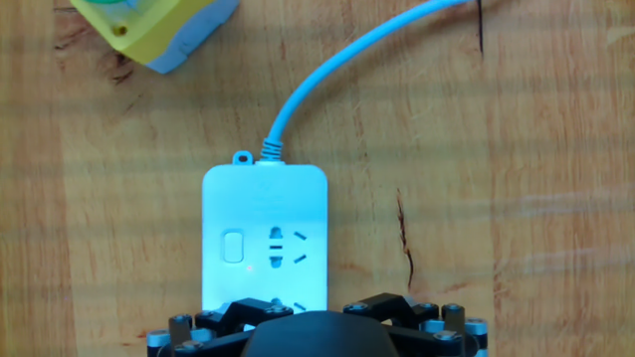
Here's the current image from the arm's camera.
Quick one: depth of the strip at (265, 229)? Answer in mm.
264 millimetres
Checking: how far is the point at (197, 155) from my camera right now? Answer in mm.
294 millimetres
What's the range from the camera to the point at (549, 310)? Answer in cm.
29.7 centimetres
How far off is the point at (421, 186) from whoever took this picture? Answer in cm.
29.5 centimetres
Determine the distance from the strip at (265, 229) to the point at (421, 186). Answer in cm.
10.7 centimetres
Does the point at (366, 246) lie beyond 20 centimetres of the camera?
Yep
